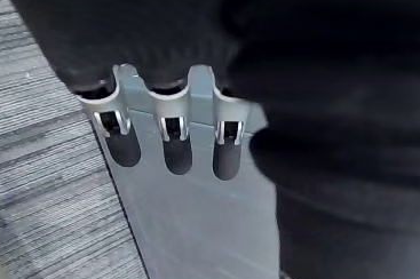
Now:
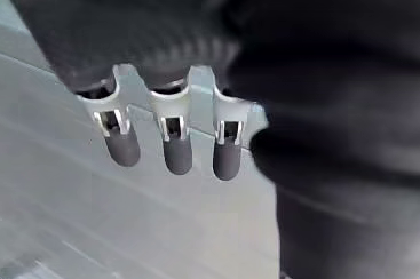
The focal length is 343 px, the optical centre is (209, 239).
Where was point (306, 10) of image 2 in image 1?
on the gripper
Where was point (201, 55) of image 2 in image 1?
on the gripper
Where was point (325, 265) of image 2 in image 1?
on the gripper
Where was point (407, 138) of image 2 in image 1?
on the gripper
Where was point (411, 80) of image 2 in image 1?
on the gripper
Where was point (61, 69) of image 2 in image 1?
on the gripper
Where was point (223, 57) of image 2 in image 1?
on the gripper
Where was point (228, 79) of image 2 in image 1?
on the gripper
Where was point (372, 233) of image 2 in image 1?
on the gripper
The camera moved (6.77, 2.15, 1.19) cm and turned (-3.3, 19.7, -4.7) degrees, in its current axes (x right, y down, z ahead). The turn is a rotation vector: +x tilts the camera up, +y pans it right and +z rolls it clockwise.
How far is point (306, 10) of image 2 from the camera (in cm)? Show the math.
Match in image 1: it moves with the camera, so can't triangulate
Estimated depth ≈ 4.4 cm
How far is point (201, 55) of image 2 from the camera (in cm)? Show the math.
Match in image 1: it moves with the camera, so can't triangulate
Estimated depth ≈ 6.2 cm
